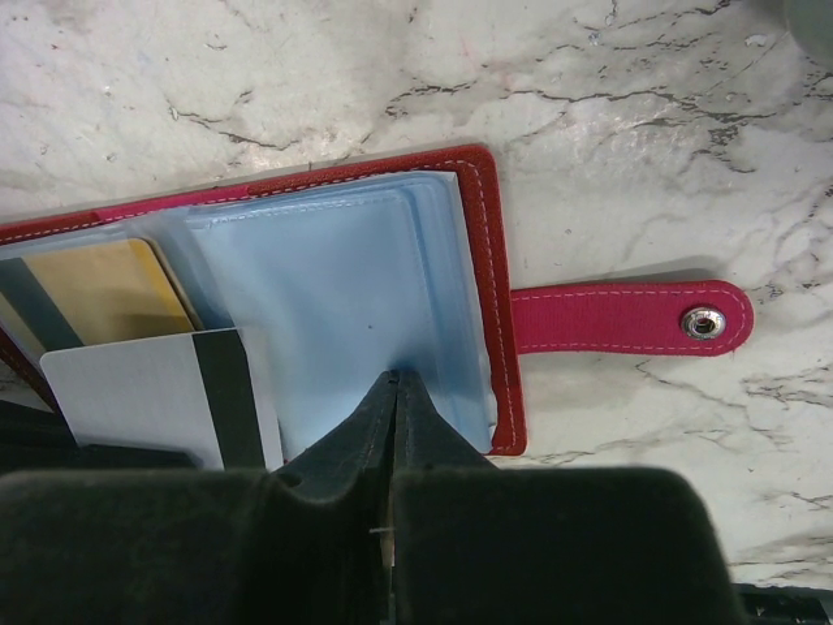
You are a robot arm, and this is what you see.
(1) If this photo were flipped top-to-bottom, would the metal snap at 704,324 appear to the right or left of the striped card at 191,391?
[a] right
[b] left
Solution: a
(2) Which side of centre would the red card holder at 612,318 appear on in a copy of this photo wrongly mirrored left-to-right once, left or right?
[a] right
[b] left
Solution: b
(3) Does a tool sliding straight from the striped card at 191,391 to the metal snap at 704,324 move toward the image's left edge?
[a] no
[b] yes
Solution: a
